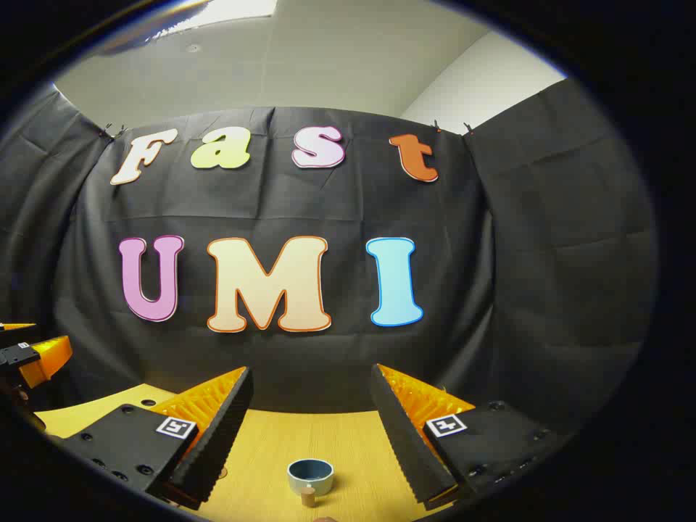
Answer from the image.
- Compute the depth of the spot at (369, 125) in camera coordinates.
- approx. 919 mm
- What's the length of the vector from the spot at (369, 125) to the spot at (379, 198)?
- approx. 492 mm
- For the log: distance between the spot at (232, 360) and the spot at (146, 199)?
- approx. 662 mm
- Figure out whether the spot at (232, 360) or the spot at (261, 103) is nearer the camera.
- the spot at (232, 360)
- Distance, the spot at (471, 367) to the spot at (261, 103)?
- approx. 2503 mm
- How far is the spot at (471, 367) from me, looking through this camera?
- approx. 701 mm
- The spot at (379, 198) is how far from the camera?
- approx. 786 mm
